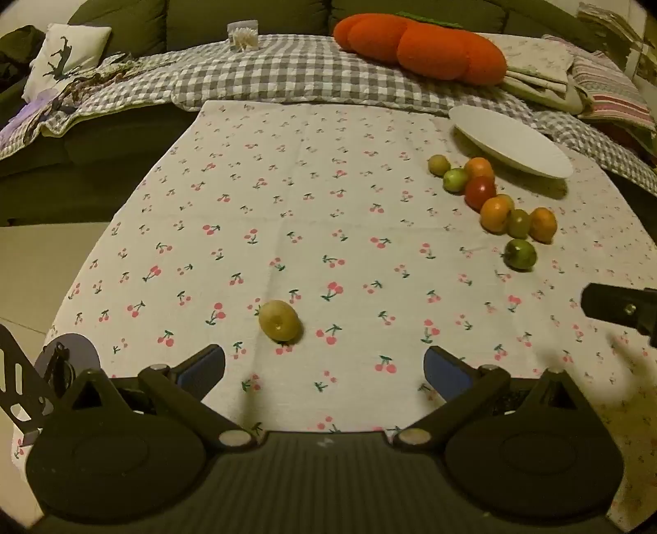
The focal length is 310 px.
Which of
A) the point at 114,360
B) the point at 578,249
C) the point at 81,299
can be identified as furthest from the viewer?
the point at 578,249

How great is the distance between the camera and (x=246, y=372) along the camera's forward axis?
0.182 metres

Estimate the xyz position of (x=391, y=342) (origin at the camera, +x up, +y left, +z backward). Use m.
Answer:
(-0.045, -0.045, -0.200)

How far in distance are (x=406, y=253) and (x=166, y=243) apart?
0.212 metres

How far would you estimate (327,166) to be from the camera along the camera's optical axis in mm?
333

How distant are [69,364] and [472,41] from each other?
2.380ft

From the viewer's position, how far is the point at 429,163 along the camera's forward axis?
326 mm

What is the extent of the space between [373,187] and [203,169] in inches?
7.72

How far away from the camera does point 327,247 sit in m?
0.254

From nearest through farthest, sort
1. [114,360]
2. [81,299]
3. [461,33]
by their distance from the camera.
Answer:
[114,360] → [81,299] → [461,33]

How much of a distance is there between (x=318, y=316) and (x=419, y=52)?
464mm

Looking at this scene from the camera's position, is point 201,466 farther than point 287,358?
No

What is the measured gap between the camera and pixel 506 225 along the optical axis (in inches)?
10.53

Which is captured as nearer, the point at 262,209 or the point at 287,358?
the point at 287,358

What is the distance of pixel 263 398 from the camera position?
172mm

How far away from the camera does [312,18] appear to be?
2.308 feet

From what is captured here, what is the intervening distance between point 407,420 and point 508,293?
0.467 ft

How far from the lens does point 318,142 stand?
0.367m

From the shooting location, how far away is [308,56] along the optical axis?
45.5 centimetres

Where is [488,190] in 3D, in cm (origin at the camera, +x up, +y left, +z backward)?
(9.0, -17.1, -27.9)

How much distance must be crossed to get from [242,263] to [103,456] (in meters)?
0.202

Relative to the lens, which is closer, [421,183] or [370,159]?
[421,183]

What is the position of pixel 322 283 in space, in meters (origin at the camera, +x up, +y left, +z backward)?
(-0.005, 0.002, -0.230)
